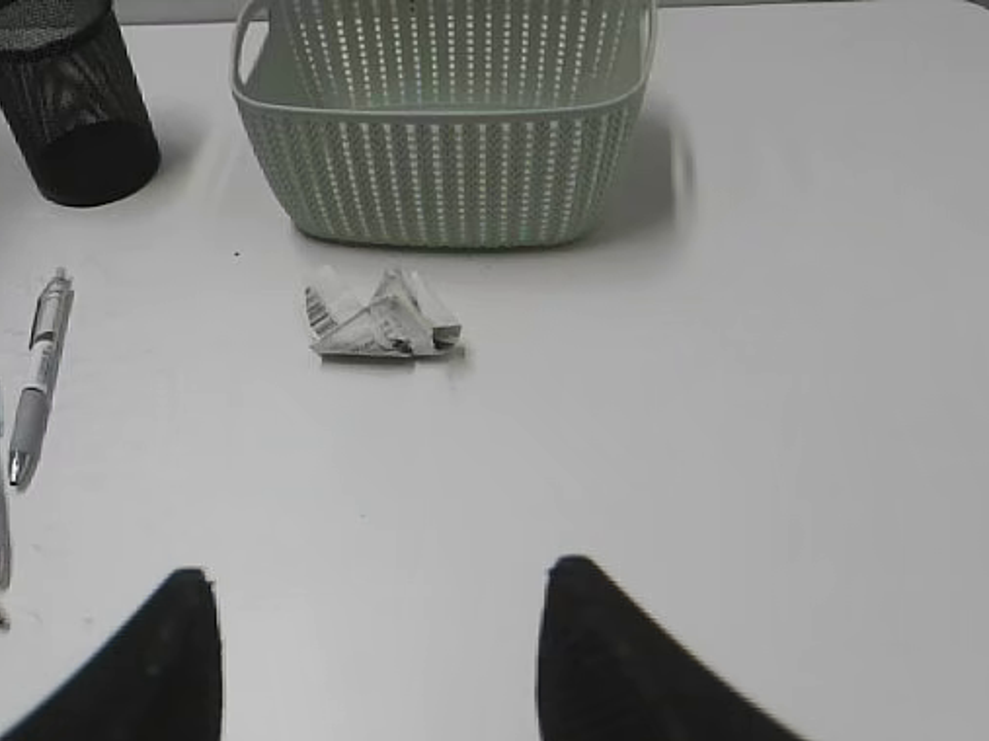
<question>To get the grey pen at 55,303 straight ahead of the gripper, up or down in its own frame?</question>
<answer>down</answer>
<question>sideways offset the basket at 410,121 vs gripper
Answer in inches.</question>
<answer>right: 0.8 inches</answer>
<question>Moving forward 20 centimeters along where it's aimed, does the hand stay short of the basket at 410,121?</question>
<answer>yep</answer>
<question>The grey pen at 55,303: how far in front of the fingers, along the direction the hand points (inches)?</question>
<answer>15.7 inches</answer>
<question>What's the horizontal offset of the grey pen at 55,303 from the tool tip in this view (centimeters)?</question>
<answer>left: 16.6 centimeters</answer>
